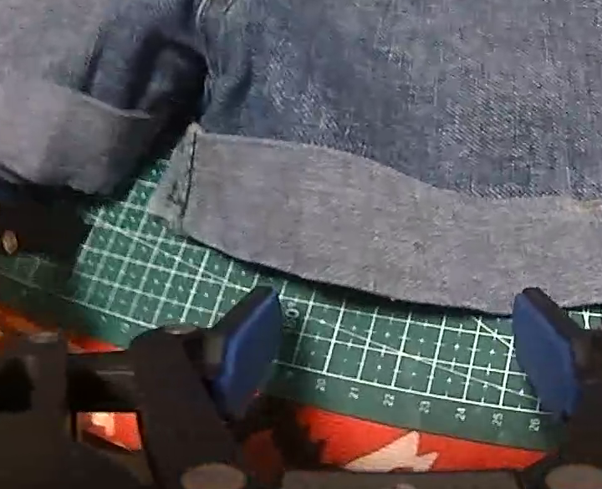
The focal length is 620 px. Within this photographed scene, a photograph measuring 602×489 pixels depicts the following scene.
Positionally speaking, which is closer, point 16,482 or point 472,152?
point 16,482

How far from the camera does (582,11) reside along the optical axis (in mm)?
197

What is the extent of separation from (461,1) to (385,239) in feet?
0.330

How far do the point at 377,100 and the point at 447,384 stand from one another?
0.315ft

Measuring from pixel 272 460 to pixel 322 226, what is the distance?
71mm

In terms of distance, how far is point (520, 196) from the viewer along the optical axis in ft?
0.583

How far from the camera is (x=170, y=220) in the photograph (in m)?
0.214

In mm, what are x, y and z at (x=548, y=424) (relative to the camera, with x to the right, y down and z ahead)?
(64, 51, 154)

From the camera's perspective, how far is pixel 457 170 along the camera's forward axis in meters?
0.187

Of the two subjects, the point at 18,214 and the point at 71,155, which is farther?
the point at 71,155

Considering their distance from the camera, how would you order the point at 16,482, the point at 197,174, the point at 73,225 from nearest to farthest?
1. the point at 16,482
2. the point at 197,174
3. the point at 73,225

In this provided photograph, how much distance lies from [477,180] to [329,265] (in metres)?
0.052

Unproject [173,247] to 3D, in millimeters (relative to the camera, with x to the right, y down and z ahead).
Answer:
(-44, 2, 212)

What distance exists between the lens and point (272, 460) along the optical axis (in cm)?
17.4

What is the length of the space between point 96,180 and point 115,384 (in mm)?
147

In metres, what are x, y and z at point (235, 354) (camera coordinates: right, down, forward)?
(-0.011, 0.018, 0.102)

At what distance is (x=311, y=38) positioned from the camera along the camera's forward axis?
0.719 feet

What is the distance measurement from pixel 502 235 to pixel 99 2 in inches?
8.86

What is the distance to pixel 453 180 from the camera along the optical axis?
18.6 centimetres

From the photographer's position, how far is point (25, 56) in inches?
10.99

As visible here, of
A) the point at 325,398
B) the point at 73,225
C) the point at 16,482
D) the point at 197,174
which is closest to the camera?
the point at 16,482

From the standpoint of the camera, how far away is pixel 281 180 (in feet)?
0.637
